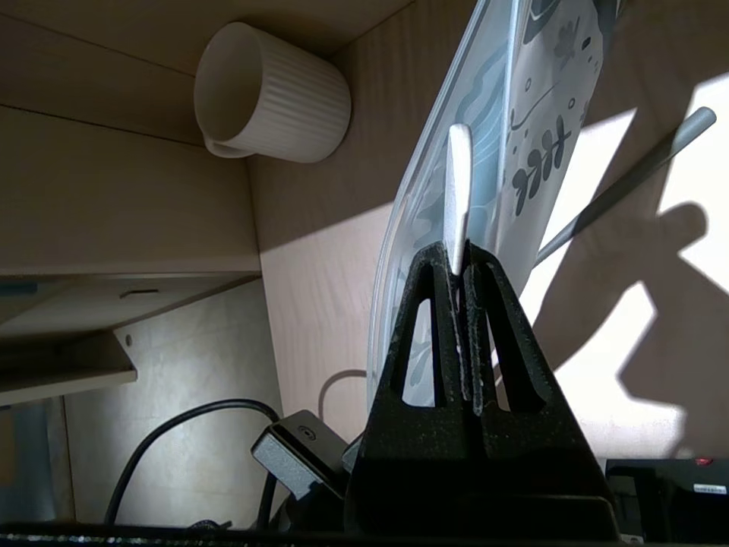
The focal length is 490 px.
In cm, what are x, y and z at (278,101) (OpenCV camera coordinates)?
(-6.7, -13.5, 39.4)

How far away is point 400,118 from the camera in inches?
16.00

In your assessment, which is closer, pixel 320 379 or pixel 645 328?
pixel 645 328

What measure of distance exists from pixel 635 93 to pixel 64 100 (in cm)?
43.4

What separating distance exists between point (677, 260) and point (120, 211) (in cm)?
43.5

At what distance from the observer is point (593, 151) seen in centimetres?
29.1

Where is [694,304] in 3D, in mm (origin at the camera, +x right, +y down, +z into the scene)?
(180, 17, 251)

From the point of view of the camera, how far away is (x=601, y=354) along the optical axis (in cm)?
28.9

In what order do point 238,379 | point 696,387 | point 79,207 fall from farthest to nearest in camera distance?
1. point 238,379
2. point 79,207
3. point 696,387

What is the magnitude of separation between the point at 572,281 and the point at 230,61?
333 millimetres

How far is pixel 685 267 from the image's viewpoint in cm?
25.4

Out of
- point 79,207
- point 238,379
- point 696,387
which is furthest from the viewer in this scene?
point 238,379

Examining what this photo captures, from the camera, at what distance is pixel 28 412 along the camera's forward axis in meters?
2.77

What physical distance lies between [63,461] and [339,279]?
9.788 feet

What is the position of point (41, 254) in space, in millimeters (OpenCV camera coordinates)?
(-244, -14, 395)

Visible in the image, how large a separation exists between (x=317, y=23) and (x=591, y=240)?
297 mm

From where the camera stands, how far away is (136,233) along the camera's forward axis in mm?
456

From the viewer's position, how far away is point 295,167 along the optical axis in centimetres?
51.0

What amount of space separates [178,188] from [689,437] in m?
0.47

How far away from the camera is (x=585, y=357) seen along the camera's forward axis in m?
0.30

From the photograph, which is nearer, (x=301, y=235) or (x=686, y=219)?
(x=686, y=219)

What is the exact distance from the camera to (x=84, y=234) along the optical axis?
42.2 cm
